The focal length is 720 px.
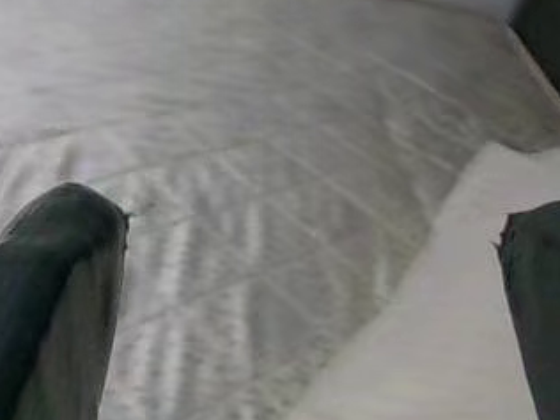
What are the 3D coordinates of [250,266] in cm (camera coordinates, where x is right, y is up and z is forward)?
(-2.9, -5.5, 69.2)

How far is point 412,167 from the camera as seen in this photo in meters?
0.908

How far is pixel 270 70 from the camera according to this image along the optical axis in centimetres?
103.7

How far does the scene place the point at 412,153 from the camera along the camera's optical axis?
36.84 inches

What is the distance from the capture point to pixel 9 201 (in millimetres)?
686

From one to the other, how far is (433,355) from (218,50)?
2.223 feet

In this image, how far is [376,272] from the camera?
2.394ft

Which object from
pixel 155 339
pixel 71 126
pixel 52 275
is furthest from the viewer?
pixel 71 126

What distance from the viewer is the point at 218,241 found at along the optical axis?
0.709 m

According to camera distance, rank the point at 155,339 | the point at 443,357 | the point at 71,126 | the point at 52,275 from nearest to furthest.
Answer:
1. the point at 52,275
2. the point at 443,357
3. the point at 155,339
4. the point at 71,126

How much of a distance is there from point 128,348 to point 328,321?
0.607 feet

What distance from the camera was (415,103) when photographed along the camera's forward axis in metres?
1.051

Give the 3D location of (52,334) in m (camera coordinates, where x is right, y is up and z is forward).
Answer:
(-0.021, -0.012, 0.067)

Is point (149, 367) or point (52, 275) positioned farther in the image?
point (149, 367)

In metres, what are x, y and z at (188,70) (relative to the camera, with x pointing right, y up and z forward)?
(-0.126, 0.192, 0.981)

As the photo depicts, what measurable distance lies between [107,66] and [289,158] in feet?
0.932

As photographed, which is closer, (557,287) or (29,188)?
(557,287)

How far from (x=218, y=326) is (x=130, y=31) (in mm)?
576

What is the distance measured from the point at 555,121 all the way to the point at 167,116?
61.2 centimetres

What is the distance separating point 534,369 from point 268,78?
93.6 centimetres

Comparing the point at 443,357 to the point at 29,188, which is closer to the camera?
the point at 443,357

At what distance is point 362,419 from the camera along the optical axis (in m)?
0.451

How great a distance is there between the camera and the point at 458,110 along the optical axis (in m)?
1.066
